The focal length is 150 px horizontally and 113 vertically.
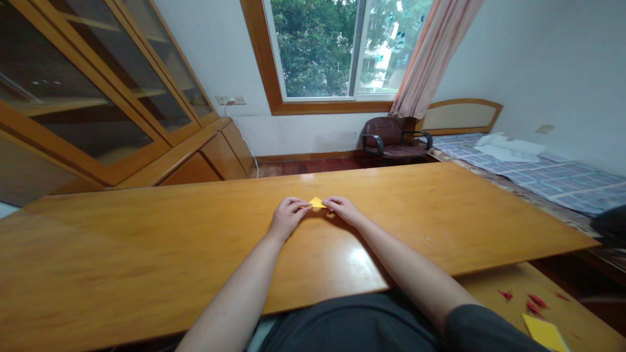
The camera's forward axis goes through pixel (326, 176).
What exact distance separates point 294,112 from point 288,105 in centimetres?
10.9

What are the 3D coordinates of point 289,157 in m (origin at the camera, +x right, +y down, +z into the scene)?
(-0.482, -0.325, 2.021)

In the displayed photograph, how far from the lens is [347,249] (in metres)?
0.383

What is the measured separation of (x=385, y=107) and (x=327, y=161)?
3.367ft

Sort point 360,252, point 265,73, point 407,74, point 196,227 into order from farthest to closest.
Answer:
point 407,74, point 265,73, point 196,227, point 360,252

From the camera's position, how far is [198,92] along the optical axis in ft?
4.090

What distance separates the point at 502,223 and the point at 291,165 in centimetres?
182.5

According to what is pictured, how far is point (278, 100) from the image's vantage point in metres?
1.443

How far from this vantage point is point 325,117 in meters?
1.675

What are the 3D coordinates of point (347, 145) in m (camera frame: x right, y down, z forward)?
(0.288, -0.515, 1.988)

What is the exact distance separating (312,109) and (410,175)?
1.382 metres

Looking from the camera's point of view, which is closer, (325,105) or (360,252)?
(360,252)

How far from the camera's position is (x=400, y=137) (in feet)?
5.823

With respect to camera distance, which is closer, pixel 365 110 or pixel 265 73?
pixel 265 73

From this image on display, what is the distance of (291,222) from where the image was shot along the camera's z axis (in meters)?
0.380

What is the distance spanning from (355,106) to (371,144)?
0.590 m

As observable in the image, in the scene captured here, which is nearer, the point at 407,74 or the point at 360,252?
the point at 360,252

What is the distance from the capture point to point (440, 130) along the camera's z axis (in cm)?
182.9

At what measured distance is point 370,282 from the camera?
0.332 meters

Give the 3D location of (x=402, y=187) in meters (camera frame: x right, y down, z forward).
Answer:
(0.290, 0.060, 0.579)

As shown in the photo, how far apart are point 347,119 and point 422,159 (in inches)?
43.46

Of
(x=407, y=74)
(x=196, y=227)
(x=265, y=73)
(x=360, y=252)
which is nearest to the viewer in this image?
(x=360, y=252)

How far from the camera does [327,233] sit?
422 mm
